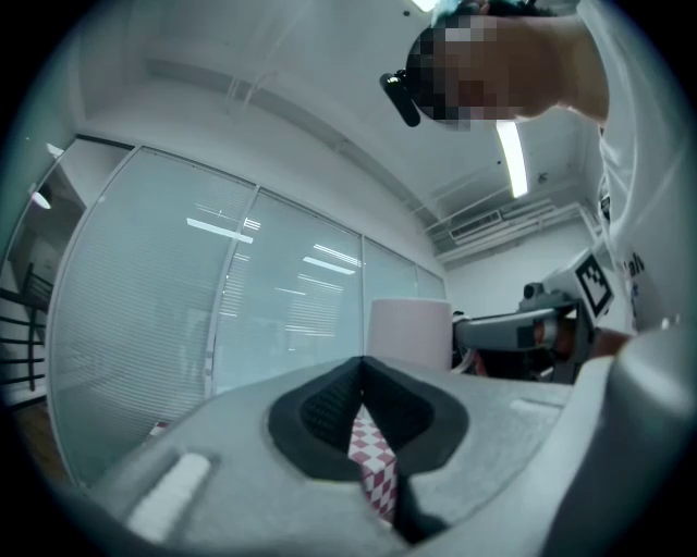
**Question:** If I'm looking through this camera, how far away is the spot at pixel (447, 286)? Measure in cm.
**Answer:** 358.7

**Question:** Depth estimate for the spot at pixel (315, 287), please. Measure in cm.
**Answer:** 136.6

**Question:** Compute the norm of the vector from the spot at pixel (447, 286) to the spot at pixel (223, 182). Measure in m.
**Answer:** 4.300

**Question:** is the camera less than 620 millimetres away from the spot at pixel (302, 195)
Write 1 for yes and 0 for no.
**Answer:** 0

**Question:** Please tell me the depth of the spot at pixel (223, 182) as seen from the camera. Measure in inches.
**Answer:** 40.0

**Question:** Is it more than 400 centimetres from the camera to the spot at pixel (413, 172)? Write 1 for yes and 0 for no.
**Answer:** 0

